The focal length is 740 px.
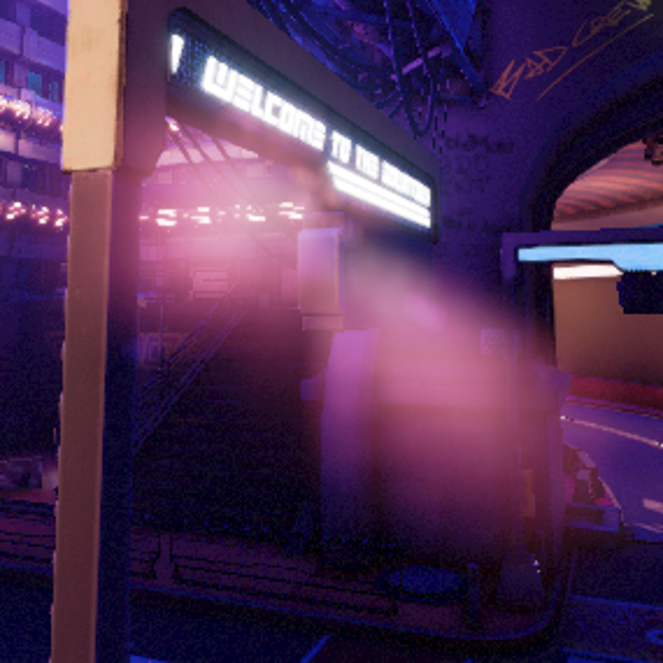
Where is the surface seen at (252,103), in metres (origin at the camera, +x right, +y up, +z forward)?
(-0.40, 1.18, 3.66)

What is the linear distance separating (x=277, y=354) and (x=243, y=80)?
23121 mm

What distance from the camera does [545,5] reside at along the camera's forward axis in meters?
17.0

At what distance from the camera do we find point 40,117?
33.6m

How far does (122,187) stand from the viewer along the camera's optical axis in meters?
2.70

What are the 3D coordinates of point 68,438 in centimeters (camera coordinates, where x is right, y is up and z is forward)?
(-93, -35, 273)

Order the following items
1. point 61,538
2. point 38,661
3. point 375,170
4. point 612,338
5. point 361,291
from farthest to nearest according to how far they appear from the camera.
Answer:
point 612,338 > point 38,661 > point 375,170 > point 361,291 > point 61,538

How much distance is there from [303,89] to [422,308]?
9.63ft

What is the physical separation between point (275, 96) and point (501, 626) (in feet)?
42.6

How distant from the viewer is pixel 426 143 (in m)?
18.2

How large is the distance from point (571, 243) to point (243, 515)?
11.0 m

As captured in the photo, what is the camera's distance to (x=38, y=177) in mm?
35345

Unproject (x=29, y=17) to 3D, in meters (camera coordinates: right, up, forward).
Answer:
(-14.61, 15.21, 33.59)

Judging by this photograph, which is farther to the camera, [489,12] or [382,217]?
[489,12]

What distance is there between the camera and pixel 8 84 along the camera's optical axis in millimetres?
32896

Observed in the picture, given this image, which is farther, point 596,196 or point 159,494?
point 596,196

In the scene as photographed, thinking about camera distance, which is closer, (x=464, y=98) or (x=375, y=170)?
(x=375, y=170)

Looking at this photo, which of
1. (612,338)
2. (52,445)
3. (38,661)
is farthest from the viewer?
(612,338)

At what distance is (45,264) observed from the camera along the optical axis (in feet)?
118

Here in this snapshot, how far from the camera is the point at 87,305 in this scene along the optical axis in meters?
2.69

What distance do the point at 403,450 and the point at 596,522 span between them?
6562mm

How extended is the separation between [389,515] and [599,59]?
11732 mm

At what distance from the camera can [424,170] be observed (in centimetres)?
688
